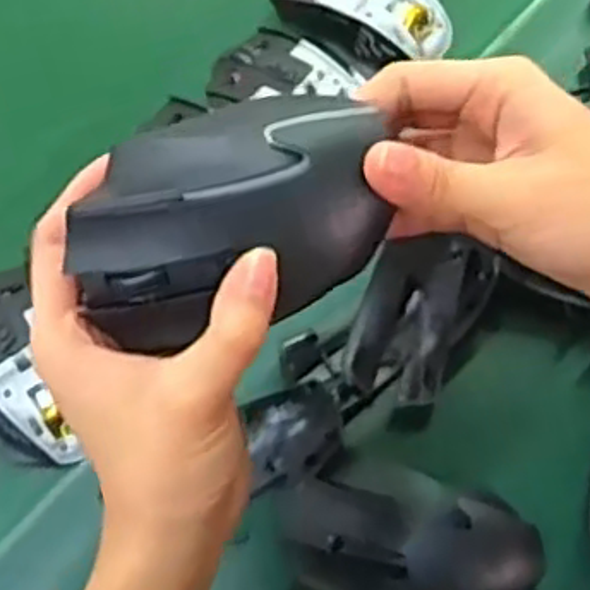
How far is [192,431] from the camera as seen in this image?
305mm

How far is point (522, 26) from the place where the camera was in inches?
23.57

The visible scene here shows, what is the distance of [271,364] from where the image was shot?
49.9cm

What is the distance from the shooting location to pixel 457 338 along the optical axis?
1.615 feet

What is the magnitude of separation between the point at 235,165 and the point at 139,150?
0.106 ft

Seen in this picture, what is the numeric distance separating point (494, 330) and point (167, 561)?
0.257 m

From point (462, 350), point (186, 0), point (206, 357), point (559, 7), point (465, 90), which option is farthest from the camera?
point (186, 0)

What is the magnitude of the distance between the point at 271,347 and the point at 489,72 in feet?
0.706

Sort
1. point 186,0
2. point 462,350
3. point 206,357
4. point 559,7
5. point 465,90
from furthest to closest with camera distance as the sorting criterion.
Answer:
point 186,0 > point 559,7 > point 462,350 > point 465,90 > point 206,357

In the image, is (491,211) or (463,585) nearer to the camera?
(491,211)

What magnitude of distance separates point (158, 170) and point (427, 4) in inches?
12.91

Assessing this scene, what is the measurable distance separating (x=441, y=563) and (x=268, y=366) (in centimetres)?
12.9

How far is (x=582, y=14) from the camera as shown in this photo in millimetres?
603

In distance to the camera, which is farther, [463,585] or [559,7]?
[559,7]

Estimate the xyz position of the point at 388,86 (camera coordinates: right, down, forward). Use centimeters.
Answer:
(3.3, -7.3, 33.8)

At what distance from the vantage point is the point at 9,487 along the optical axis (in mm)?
520

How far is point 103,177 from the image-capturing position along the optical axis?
0.321 meters

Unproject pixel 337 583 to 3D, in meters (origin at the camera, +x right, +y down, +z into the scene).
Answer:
(0.020, 0.137, 0.464)

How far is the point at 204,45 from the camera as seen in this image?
686 mm

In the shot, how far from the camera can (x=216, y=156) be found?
0.318 m

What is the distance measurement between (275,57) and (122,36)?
0.179m

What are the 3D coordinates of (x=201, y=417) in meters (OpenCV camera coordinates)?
(-0.029, 0.038, 0.303)

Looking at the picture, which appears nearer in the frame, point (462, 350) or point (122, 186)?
point (122, 186)
